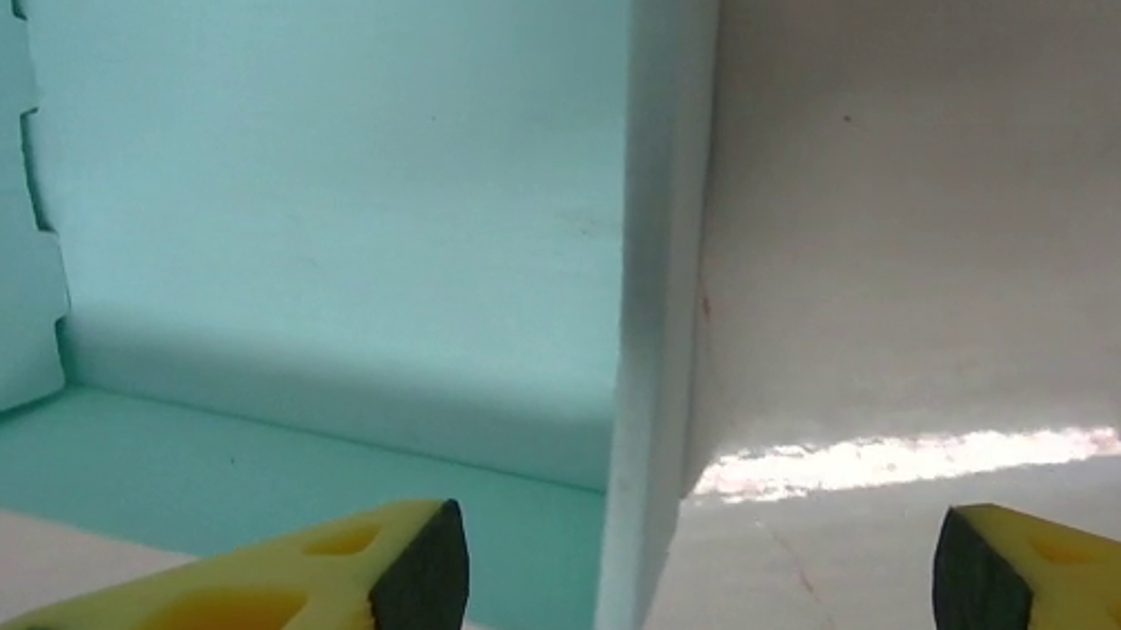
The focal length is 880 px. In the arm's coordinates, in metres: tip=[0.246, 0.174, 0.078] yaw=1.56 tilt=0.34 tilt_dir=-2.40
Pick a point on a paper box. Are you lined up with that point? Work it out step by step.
Paper box: pixel (350, 54)
Where the gripper would land: (787, 345)
Offset right in the picture: about -0.083 m
Offset up in the picture: about 0.050 m
Picture right, in the arm's axes = (cos(yaw), sin(yaw)) = (cos(1.56), sin(1.56)) = (0.011, 1.000)
Picture up, in the arm's axes = (-sin(yaw), cos(yaw)) = (-1.000, 0.011)
Move = offset right * picture right + offset up * picture up = -0.083 * (0.011, 1.000) + 0.050 * (-1.000, 0.011) = (-0.051, -0.082) m
Target = tip + move = (0.246, 0.174) + (-0.051, -0.082) = (0.195, 0.092) m
Distance to move = sqrt((-0.051)^2 + (-0.082)^2) = 0.097 m
Lined up (within 0.02 m)? 0.097 >= 0.02, so no
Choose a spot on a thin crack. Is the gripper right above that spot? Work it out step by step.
Thin crack: pixel (830, 626)
Where the gripper would land: (787, 345)
Offset right in the picture: about 0.010 m
Offset up in the picture: about -0.057 m
Picture right, in the arm's axes = (cos(yaw), sin(yaw)) = (cos(1.56), sin(1.56)) = (0.011, 1.000)
Picture up, in the arm's axes = (-sin(yaw), cos(yaw)) = (-1.000, 0.011)
Move = offset right * picture right + offset up * picture up = 0.010 * (0.011, 1.000) + (-0.057) * (-1.000, 0.011) = (0.057, 0.009) m
Target = tip + move = (0.246, 0.174) + (0.057, 0.009) = (0.303, 0.183) m
Distance to move = sqrt(0.057^2 + 0.009^2) = 0.058 m
Lined up (within 0.02 m)? 0.058 >= 0.02, so no
